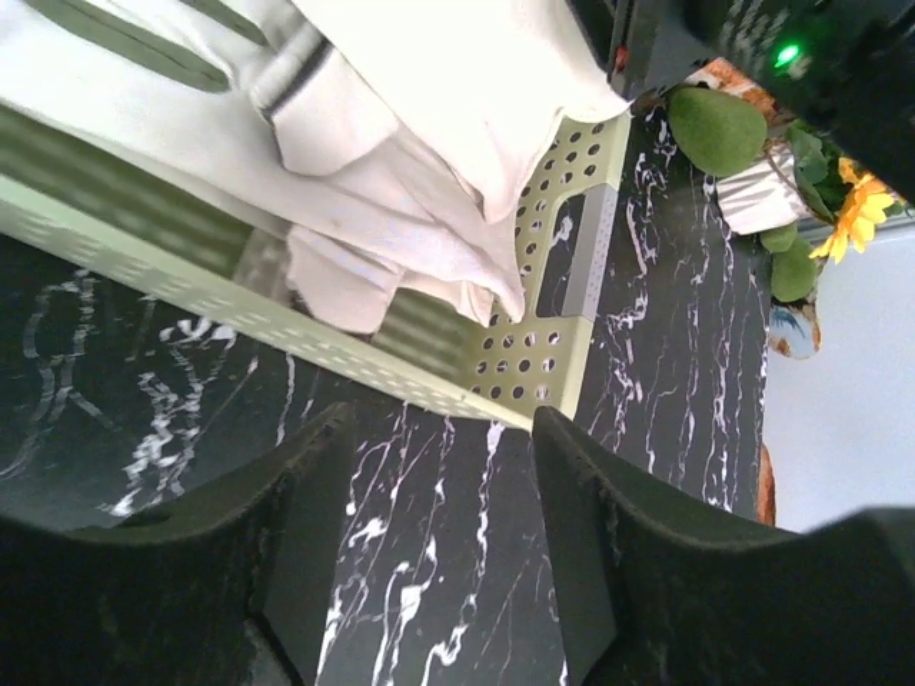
<question>Tell me whether the jaws would still fall short of the basket at 493,382 once pushed 18 cm along their axis. Return a boolean.</question>
<answer>false</answer>
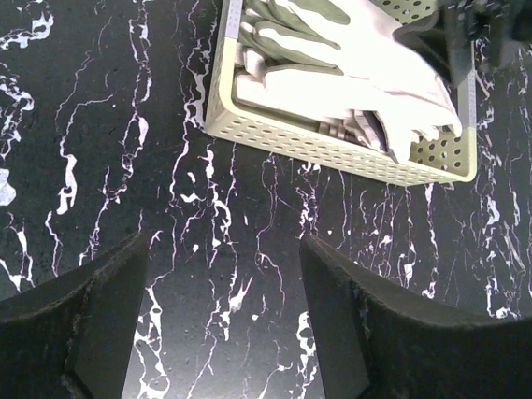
<question>Tell me whether the jaws would still fall short of the pale storage basket at 445,160 once pushed 41 cm along their axis. Return a boolean.</question>
<answer>false</answer>
